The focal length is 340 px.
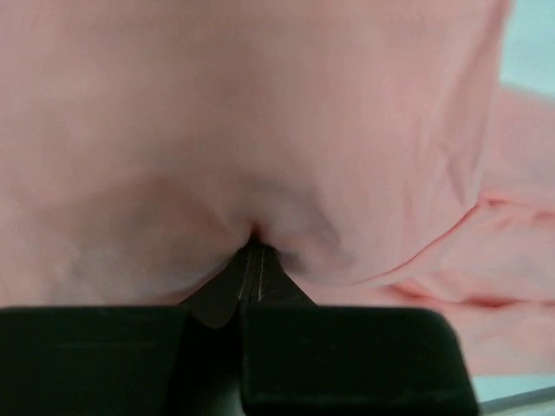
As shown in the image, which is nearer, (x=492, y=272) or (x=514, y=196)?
(x=514, y=196)

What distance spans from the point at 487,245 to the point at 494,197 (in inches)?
1.05

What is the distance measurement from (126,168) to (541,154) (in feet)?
0.526

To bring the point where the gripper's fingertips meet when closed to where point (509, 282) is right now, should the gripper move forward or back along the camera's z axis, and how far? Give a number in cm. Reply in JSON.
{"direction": "forward", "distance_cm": 3.5}

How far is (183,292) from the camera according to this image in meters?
0.153

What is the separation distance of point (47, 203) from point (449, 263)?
0.178 meters

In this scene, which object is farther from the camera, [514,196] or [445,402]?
[514,196]

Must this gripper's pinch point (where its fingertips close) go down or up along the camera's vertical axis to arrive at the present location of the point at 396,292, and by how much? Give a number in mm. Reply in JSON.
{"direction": "down", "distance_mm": 27}

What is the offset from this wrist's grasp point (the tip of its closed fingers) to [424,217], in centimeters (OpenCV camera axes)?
(7.4, -1.4, 0.2)

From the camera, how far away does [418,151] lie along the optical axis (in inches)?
5.21

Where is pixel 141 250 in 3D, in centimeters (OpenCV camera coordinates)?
(-5.3, 1.6, 14.0)

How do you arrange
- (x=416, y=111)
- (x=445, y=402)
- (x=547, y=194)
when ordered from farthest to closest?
(x=547, y=194), (x=416, y=111), (x=445, y=402)

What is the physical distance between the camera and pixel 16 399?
0.029 m

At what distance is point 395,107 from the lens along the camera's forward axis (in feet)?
0.400

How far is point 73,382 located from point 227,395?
1.77 inches

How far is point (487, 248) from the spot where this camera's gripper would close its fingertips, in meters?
0.111

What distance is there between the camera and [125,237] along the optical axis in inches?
5.39

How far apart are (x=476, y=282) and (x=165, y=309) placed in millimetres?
192

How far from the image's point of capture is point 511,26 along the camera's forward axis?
107mm

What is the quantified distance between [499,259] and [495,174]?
5.4 centimetres

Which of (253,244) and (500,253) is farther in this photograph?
(500,253)

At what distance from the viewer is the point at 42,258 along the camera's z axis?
0.443 feet

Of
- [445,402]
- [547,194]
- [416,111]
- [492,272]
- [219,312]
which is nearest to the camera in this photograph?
[445,402]

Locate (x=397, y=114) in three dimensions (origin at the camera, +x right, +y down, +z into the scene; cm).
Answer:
(4.6, -3.5, 12.3)

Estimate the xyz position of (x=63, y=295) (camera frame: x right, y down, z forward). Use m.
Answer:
(-0.090, 0.037, 0.146)

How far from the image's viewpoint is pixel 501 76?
11.7 centimetres

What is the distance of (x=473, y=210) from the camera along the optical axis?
0.153 meters
